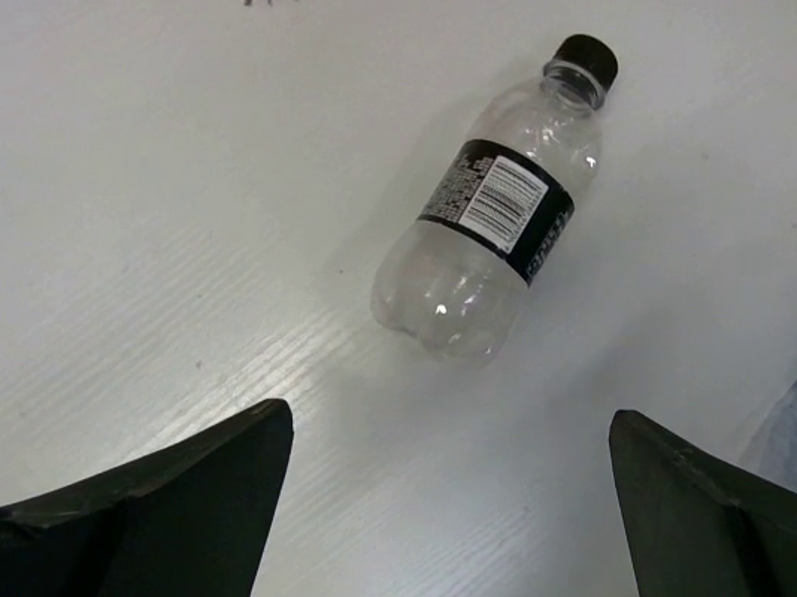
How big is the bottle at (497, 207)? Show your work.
Actual size ≈ 15.4 cm
Edge pixels: (419, 343), (595, 39)
Apparent size = √((595 - 419)² + (343 - 39)²) = 351 px
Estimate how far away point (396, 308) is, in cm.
23.6
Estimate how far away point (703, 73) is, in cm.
30.4
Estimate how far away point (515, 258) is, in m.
0.236
